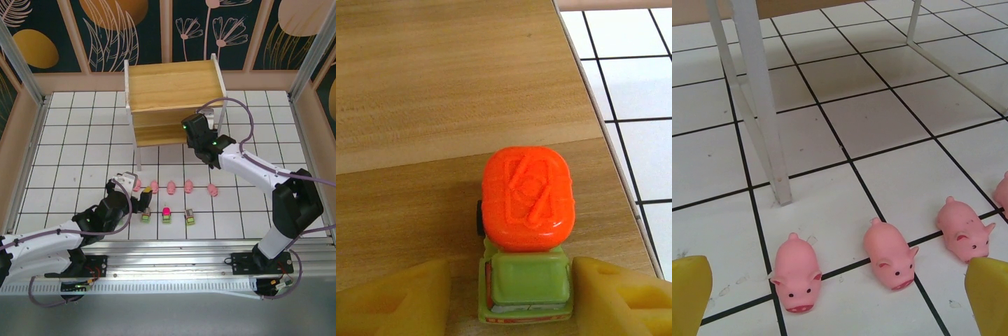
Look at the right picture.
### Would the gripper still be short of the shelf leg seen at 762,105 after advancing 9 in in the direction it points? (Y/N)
N

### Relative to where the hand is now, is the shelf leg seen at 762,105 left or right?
left

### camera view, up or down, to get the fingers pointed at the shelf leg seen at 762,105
up

